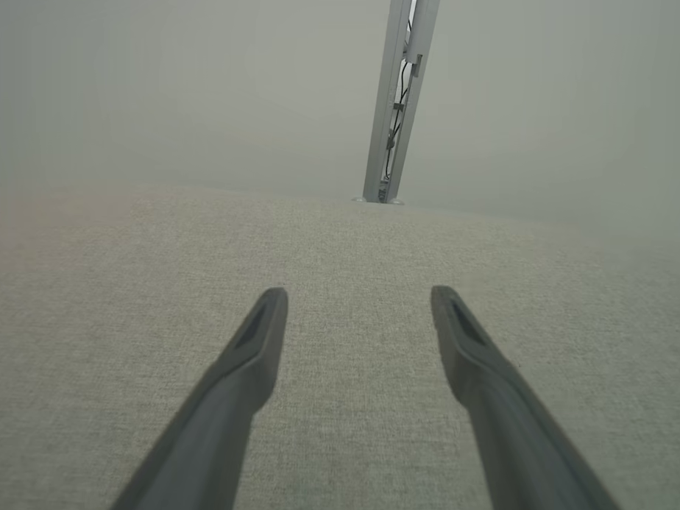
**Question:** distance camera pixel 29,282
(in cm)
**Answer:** Roughly 24 centimetres.

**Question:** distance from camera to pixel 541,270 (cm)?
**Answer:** Roughly 30 centimetres.

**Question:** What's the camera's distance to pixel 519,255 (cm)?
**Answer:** Roughly 32 centimetres.

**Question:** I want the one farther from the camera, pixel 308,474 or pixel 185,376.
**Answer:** Pixel 185,376.

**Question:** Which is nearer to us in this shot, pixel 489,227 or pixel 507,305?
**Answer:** Pixel 507,305.

